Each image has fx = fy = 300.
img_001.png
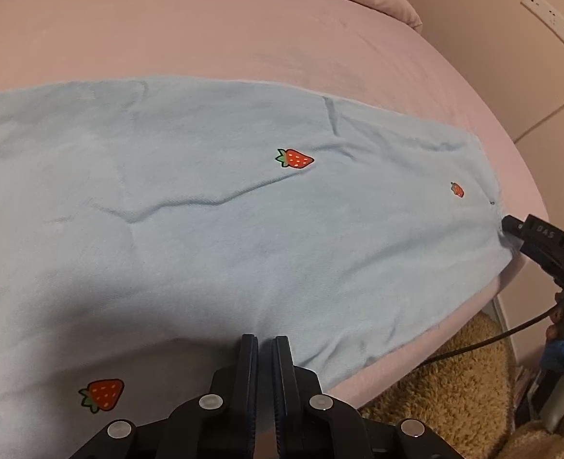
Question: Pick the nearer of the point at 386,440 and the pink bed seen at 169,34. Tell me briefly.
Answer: The point at 386,440, it seems.

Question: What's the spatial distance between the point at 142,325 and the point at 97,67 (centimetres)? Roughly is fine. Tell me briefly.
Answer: The distance is about 18 centimetres.

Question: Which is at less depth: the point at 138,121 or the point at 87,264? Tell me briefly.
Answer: The point at 87,264 is closer.

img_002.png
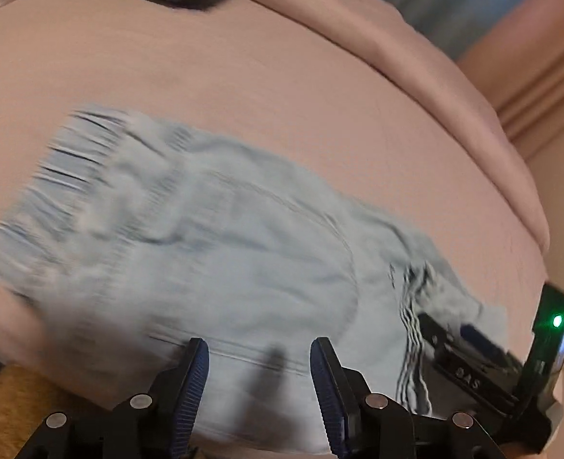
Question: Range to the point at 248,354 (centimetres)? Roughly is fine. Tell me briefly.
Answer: Looks like 15 centimetres.

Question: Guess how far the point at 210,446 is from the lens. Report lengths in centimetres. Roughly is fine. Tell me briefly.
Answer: 13 centimetres from the camera.

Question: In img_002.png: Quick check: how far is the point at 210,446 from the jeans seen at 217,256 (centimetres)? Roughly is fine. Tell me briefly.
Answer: Close to 11 centimetres.

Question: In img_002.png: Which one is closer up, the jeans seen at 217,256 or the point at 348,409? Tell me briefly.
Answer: The point at 348,409 is nearer the lens.

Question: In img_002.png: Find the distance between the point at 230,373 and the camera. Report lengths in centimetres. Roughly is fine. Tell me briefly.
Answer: Somewhere near 14 centimetres.

